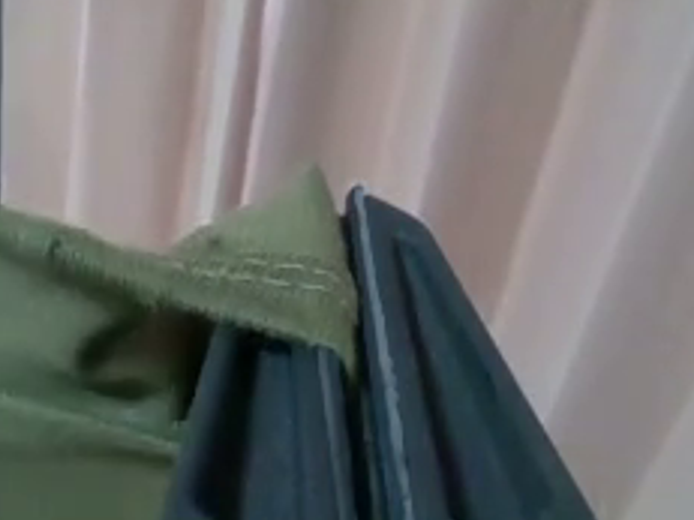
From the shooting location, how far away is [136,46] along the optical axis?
0.995 m

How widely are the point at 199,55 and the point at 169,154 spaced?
132 mm

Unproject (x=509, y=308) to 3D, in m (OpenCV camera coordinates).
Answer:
(0.157, 0.047, 0.969)

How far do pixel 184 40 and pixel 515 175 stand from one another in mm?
355

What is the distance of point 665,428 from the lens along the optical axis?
3.110ft

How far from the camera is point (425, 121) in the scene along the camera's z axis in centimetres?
91.4

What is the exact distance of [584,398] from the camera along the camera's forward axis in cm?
98.9

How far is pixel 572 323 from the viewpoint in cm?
95.5

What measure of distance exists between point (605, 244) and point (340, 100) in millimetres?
275

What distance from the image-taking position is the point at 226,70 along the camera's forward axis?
0.977 metres

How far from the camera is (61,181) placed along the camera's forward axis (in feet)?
3.947

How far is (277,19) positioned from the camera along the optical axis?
0.924m

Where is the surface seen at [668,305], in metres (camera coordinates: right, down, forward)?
(0.283, 0.040, 0.888)

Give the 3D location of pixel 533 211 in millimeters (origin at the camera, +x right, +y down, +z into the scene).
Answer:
(166, -43, 894)

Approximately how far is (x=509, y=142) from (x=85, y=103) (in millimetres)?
507

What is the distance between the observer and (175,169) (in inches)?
41.97
